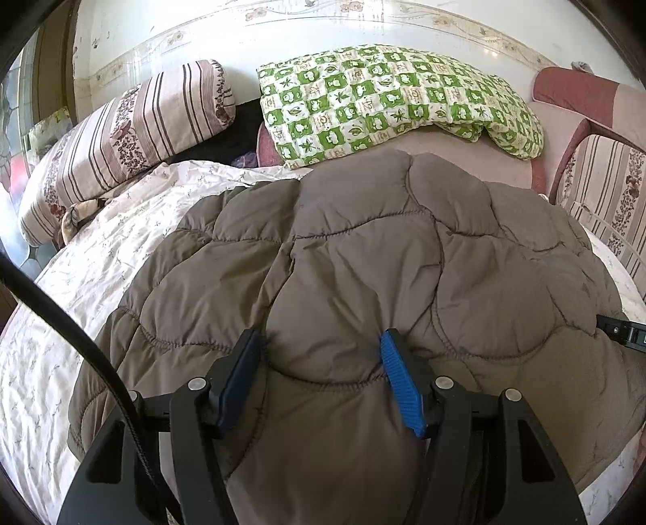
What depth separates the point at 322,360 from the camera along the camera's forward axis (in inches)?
4.13

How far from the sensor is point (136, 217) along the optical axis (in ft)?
1.326

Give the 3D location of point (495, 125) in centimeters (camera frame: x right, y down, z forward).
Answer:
(36.1, -30.1, 35.7)

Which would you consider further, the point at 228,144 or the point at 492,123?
the point at 228,144

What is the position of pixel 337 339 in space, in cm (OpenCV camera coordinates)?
(0.7, 3.1, 10.9)

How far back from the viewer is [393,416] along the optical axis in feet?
0.282

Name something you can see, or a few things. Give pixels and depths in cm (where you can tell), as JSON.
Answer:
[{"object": "green-and-white checked quilt", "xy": [384, 97], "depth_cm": 37.4}, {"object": "brown quilted coat", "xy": [363, 250], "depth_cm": 13.9}, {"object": "striped pillow", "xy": [121, 137]}]

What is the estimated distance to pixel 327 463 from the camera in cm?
7.3

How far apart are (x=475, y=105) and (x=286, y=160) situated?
1.347 feet

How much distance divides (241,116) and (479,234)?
616 mm

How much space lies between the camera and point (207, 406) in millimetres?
64

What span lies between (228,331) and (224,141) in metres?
0.577

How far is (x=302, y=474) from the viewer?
0.229ft

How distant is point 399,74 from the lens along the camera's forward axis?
0.357 meters

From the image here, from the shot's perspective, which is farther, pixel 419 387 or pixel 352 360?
pixel 352 360

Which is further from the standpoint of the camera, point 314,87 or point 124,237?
point 314,87

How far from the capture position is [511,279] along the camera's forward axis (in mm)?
116

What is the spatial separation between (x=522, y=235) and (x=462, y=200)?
6.0cm
